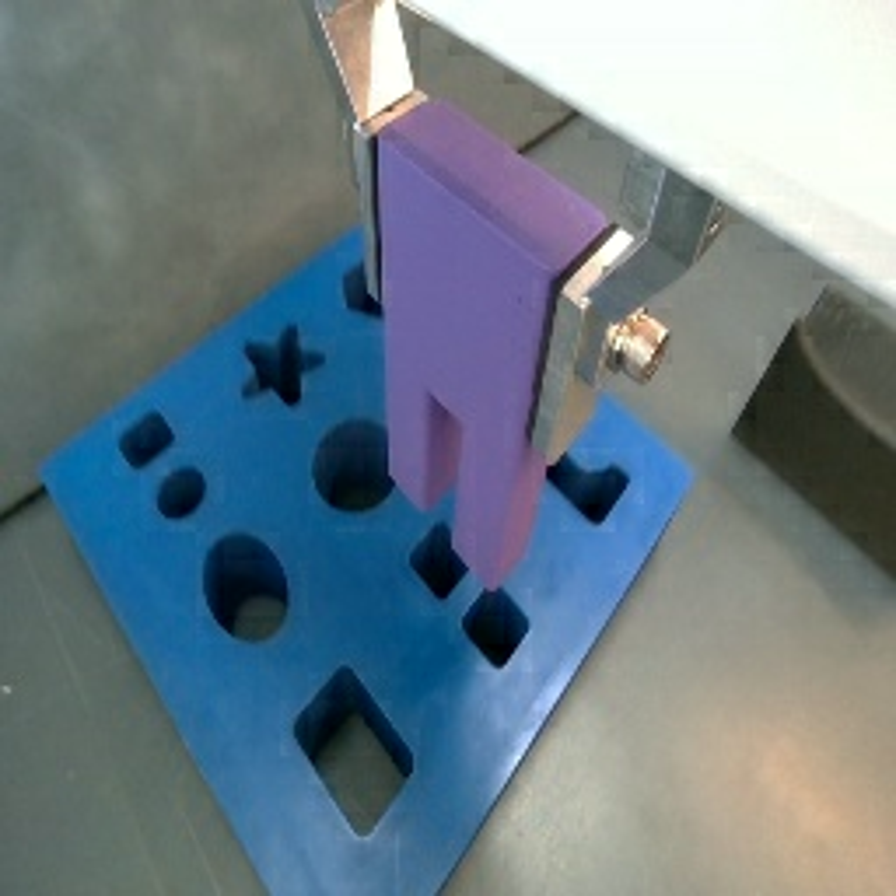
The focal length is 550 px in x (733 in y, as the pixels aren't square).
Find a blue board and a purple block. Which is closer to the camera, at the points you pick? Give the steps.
Blue board: pixel (246, 484), depth ~ 26.0 cm
Purple block: pixel (477, 239), depth ~ 12.0 cm
Depths: 12.0 < 26.0
Closer: purple block
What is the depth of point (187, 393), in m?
0.283
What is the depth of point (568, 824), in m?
0.243
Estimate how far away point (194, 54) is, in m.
0.334
